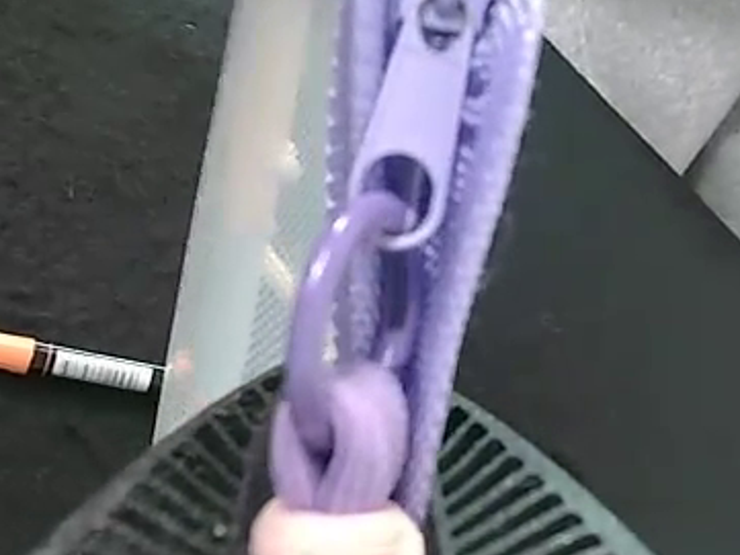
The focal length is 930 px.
How far does the spot at (48,142) lie from the point of view of this shot? 32.5 cm
Relative to the camera, is the spot at (558,146) nearer than the spot at (736,99)? yes
Which is the more faraway one, the spot at (687,494) or the spot at (638,93)? the spot at (638,93)
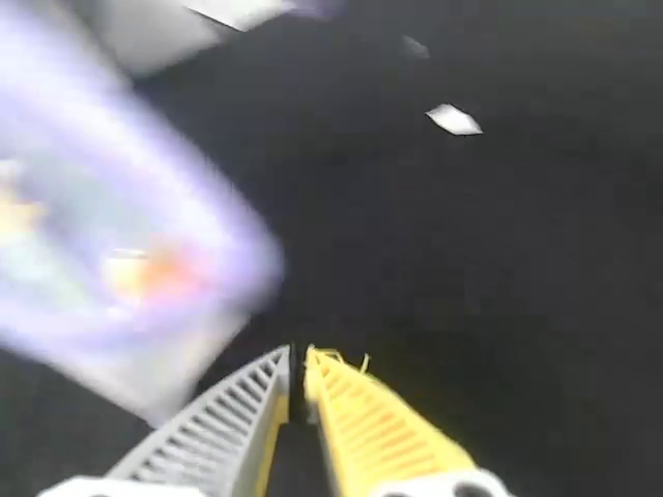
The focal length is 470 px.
How far does the spot at (643,462) lie from the point of view of this shot? 20.2 cm
Relative to the camera, is the spot at (73,452) nearer than the spot at (335,425)? no
Which is the more faraway one, the spot at (386,63) or the spot at (522,332)? the spot at (386,63)
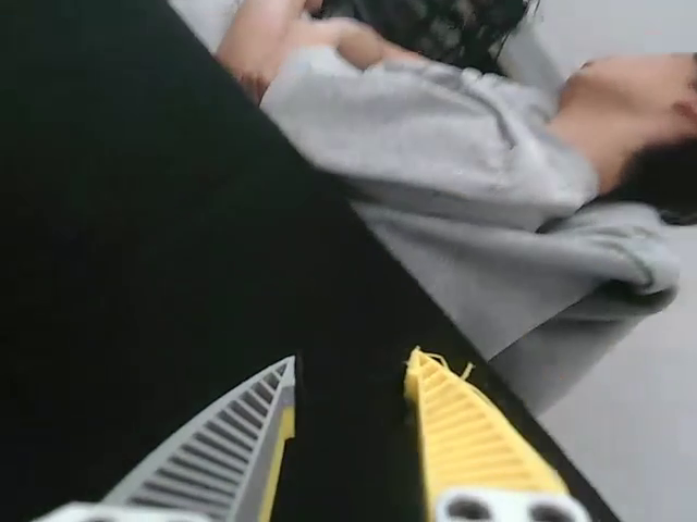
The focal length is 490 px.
How far does the spot at (564,468) lie from the point of view of this shot? 47.2 cm
Relative to the camera, is the spot at (237,281) nearer than the spot at (271,200)? yes
Which is the more faraway one, the spot at (133,300) or the spot at (669,97)? the spot at (669,97)
